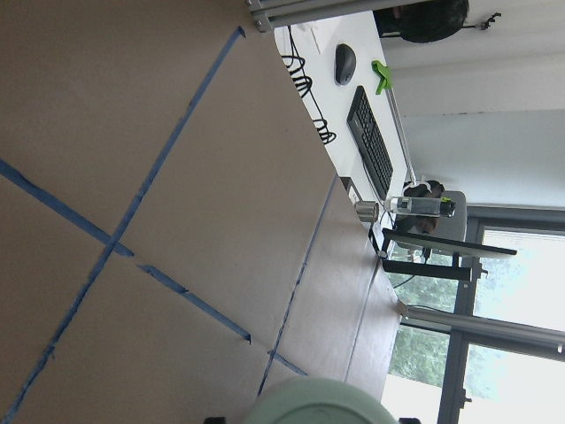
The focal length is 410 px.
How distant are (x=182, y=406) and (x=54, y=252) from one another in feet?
0.887

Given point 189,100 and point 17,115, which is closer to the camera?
point 17,115

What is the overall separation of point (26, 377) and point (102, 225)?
145 mm

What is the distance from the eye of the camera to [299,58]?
0.809 meters

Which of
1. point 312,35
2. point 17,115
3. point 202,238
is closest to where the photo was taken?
point 17,115

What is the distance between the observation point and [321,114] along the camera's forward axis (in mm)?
993

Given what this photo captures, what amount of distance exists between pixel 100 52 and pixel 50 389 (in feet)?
1.024

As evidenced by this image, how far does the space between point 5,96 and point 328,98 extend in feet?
2.704

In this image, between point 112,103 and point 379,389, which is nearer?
point 112,103

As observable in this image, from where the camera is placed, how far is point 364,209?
107.5cm

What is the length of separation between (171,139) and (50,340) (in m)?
0.238

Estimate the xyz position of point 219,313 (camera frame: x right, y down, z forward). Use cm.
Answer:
(-8.7, 14.0, 56.7)

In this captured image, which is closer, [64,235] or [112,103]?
[64,235]

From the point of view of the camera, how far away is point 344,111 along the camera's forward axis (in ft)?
3.755

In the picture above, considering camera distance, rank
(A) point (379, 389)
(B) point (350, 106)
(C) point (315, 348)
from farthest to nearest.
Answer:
1. (A) point (379, 389)
2. (B) point (350, 106)
3. (C) point (315, 348)

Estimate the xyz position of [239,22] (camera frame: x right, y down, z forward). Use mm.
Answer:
(-59, -259, 565)

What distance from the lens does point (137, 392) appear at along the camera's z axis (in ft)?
1.479

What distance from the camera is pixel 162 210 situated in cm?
46.7

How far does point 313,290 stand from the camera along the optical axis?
2.698ft

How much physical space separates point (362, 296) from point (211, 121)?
725 mm

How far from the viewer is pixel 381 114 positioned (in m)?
1.437

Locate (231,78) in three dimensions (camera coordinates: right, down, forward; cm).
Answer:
(-6.9, -18.1, 55.9)

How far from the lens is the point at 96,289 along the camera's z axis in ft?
1.311
